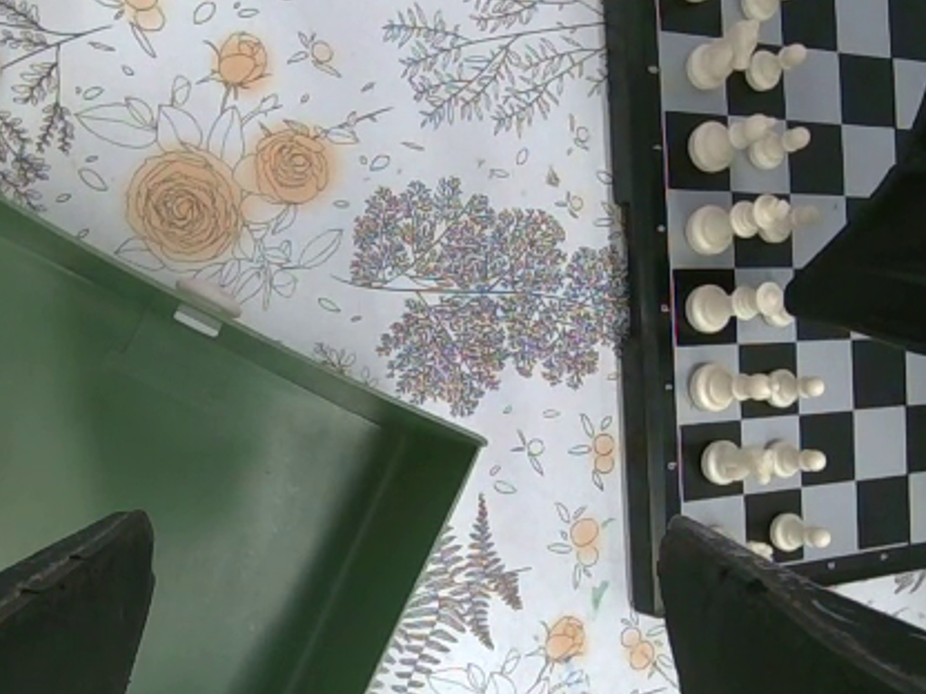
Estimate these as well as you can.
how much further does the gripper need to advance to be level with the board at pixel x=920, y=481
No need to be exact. Approximately 0.16 meters
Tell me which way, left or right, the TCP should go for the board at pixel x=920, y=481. Right
